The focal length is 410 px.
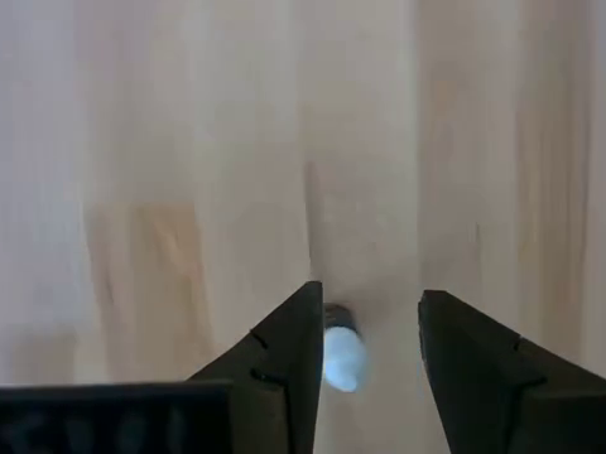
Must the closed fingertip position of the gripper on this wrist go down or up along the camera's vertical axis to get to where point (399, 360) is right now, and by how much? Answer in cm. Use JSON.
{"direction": "down", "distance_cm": 4.0}

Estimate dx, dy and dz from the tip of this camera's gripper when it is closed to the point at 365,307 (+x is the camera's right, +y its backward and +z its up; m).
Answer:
(0.007, -0.067, -0.015)

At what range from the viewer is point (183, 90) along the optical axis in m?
0.16

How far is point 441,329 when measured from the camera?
0.08 metres

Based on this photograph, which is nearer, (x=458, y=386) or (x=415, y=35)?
(x=458, y=386)

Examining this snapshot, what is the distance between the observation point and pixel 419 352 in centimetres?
17.9

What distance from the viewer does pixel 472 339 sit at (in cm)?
7.1

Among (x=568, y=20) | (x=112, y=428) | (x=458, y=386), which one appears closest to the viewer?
(x=112, y=428)

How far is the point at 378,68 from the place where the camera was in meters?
0.16

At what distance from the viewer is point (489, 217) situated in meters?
0.17

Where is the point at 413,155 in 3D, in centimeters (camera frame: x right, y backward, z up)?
(4.5, -16.5, 2.9)

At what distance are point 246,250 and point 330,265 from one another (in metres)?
0.04

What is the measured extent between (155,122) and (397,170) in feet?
0.32

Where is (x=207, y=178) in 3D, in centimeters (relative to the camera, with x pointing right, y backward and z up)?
(-3.7, -16.6, 1.9)

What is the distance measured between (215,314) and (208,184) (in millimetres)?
54

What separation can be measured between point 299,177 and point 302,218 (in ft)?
0.06

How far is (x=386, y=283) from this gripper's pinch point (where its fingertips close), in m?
0.07

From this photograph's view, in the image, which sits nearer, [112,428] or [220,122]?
[112,428]

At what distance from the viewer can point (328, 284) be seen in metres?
0.17

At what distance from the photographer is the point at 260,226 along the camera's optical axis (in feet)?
0.55

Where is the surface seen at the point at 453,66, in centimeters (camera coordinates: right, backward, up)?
(6.0, -15.9, 6.5)

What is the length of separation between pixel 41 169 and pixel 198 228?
6.2 cm

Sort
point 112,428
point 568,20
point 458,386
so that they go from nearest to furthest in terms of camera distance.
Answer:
1. point 112,428
2. point 458,386
3. point 568,20

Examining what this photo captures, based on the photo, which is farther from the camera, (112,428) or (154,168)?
(154,168)

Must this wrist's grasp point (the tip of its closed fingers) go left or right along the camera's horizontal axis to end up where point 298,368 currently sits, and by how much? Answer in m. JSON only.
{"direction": "left", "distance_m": 0.021}

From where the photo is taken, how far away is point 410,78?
16.0 centimetres

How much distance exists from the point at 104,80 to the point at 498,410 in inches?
6.53
